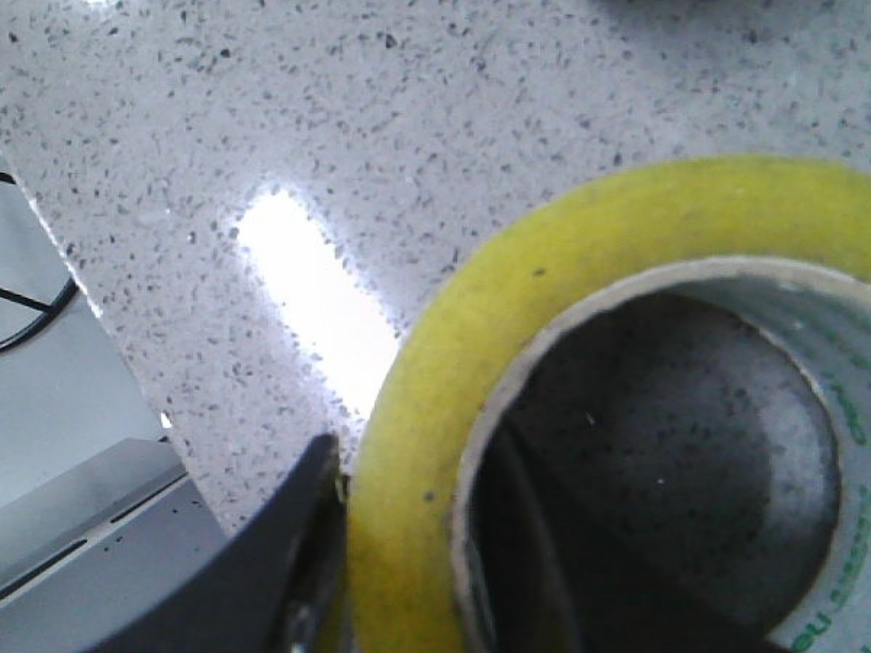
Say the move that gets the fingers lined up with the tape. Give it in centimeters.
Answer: right 4.9 centimeters and up 4.0 centimeters
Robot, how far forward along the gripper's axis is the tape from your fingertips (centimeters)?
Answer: 0.6 centimeters
